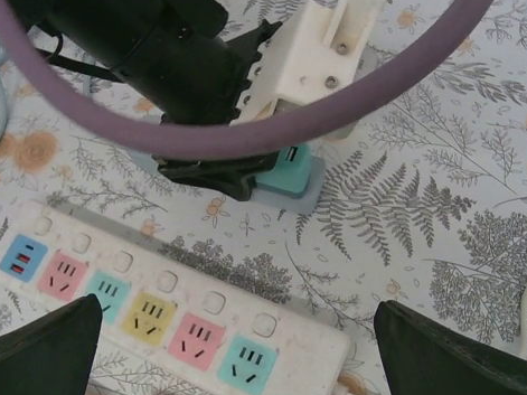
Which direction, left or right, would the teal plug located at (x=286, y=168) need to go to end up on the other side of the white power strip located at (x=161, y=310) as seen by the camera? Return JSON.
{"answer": "left"}
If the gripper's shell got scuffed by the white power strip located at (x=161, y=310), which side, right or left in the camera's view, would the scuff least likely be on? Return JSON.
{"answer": "right"}
